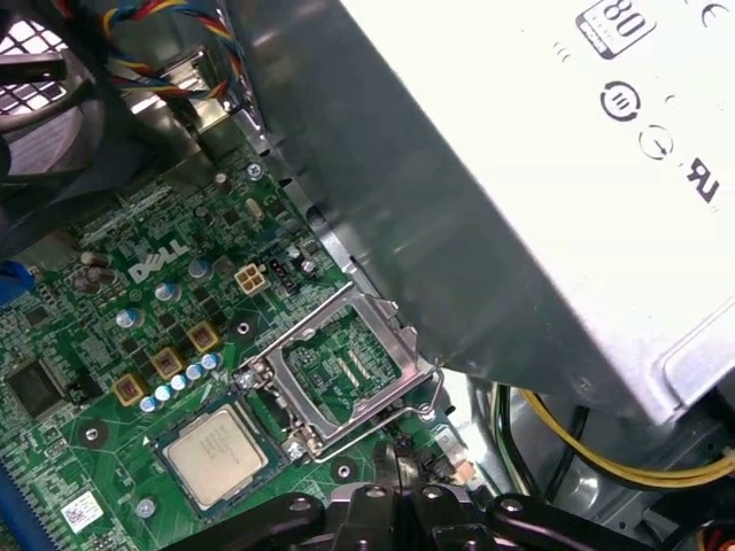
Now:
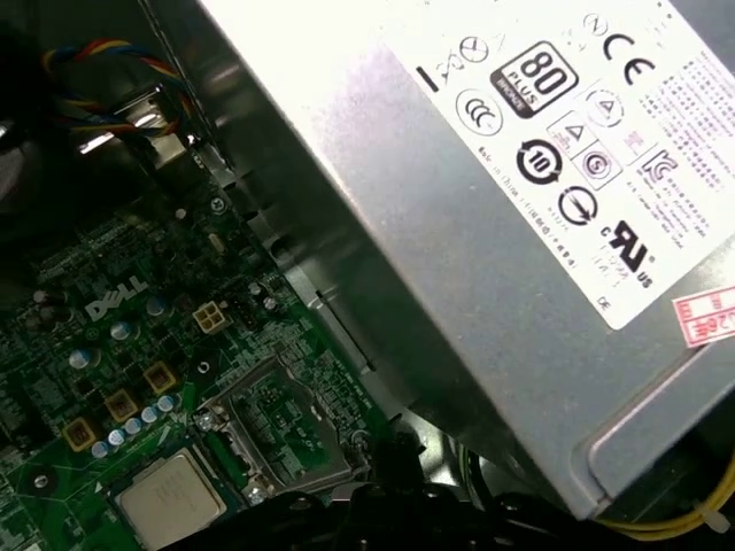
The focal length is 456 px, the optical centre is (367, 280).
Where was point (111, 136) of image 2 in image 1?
[157, 98]
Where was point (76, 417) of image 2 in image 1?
[123, 374]
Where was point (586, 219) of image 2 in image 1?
[663, 155]
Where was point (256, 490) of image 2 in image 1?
[295, 445]
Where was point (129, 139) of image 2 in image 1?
[174, 102]
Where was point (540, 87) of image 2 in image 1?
[620, 31]
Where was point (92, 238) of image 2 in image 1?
[133, 202]
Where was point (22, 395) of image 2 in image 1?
[71, 353]
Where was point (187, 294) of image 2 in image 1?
[227, 257]
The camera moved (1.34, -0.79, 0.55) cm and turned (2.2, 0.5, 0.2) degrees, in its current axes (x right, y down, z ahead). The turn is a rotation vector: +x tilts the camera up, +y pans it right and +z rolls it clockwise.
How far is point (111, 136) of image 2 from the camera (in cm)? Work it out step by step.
Same point in image 1: (157, 98)
Lens distortion: small
Corrected for the turn = (157, 98) rotated by (-2.2, -0.5, -0.2) degrees = (155, 118)
Parallax in x = 155 - 111 = 44 px
Pixels from centre = 155 - 367 = -212 px
Depth = (focal length * move right - pixels from centre * move ahead) / parallax = (456 * 1.34 - (-212) * 0.55) / 44 = (611.04 - (-116.6)) / 44 = 727.64 / 44 = 16.5 cm
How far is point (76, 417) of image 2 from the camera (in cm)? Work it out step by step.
Same point in image 1: (123, 374)
Lens distortion: small
Corrected for the turn = (123, 374) rotated by (-2.2, -0.5, -0.2) degrees = (116, 394)
Parallax in x = 116 - 76 = 40 px
Pixels from centre = 116 - 367 = -251 px
Depth = (focal length * move right - pixels from centre * move ahead) / parallax = (456 * 1.34 - (-251) * 0.55) / 40 = (611.04 - (-138.05)) / 40 = 749.09 / 40 = 18.7 cm
